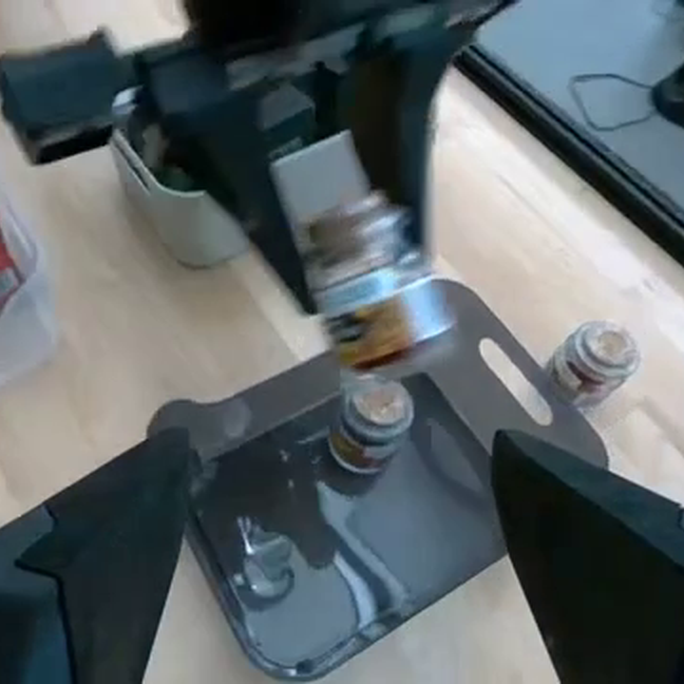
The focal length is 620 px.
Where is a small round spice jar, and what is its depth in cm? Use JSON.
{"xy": [593, 361], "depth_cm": 35.8}
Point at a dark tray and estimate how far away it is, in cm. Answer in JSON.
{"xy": [365, 544], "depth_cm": 34.7}
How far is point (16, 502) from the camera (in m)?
0.35
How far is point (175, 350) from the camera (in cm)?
40.7
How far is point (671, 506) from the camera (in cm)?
7.5
